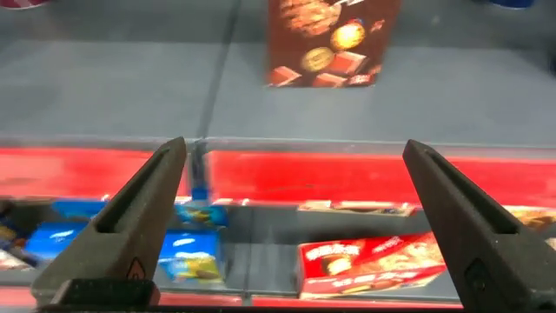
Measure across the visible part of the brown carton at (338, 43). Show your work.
True size ≈ 8.9 cm
Edge pixels: (268, 43), (387, 43)
Size in pixels = 387 - 268 = 119 px
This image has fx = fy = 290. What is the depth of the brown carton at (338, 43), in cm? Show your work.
Distance = focal length * true size / size in pixels = 290 * 8.9 / 119 = 21.7 cm
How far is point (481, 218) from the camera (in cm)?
8.2
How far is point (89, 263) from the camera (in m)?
0.065
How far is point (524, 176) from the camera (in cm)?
20.1
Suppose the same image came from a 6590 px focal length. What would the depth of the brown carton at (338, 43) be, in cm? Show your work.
Distance = focal length * true size / size in pixels = 6590 * 8.9 / 119 = 492.9 cm
